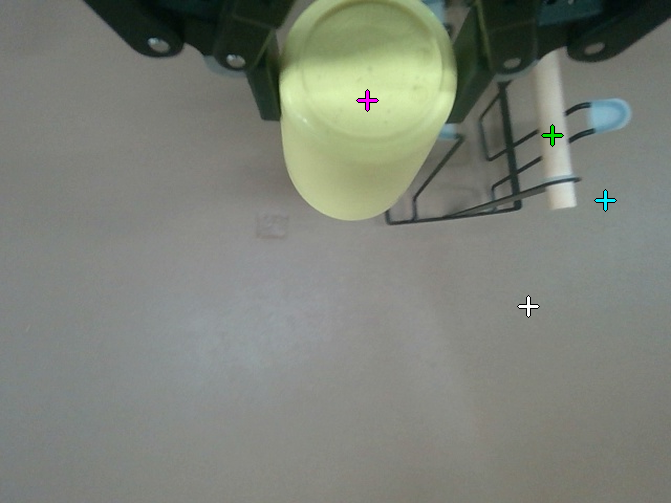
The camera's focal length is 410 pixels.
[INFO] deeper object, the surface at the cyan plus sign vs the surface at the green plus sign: the surface at the cyan plus sign
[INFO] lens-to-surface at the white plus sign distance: 40.0 centimeters
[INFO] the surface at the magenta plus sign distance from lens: 12.5 centimeters
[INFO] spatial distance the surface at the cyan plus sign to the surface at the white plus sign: 13.5 centimeters
